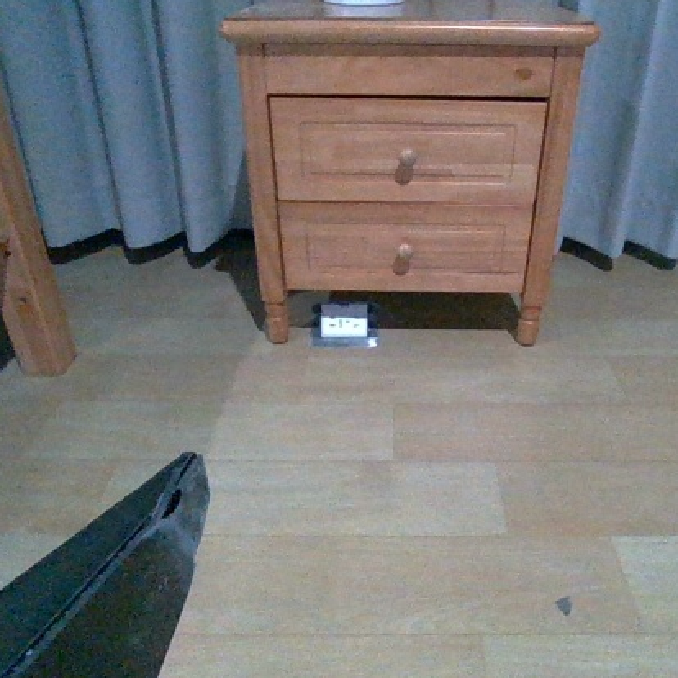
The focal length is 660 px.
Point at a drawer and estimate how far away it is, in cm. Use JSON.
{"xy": [343, 148], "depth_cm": 89.7}
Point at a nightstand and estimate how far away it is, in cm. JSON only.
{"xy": [411, 123], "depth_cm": 88.6}
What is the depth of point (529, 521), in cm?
78.6
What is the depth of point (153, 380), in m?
1.020
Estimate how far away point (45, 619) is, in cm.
6.6
